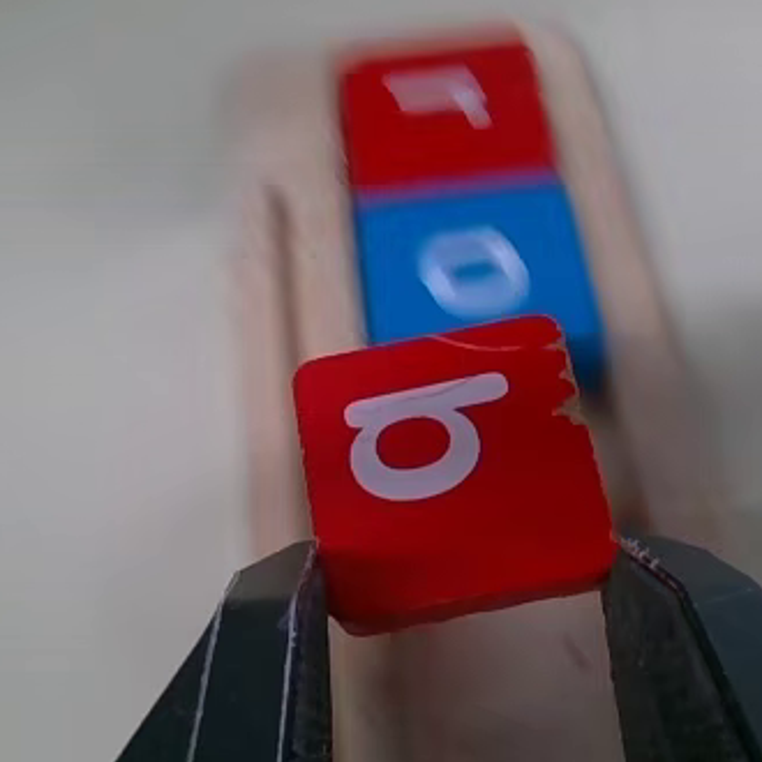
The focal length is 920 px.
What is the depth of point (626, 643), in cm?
9.0
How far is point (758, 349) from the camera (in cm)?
13.0
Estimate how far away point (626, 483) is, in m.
0.12
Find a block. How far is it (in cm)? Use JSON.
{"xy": [449, 458], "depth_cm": 10.3}
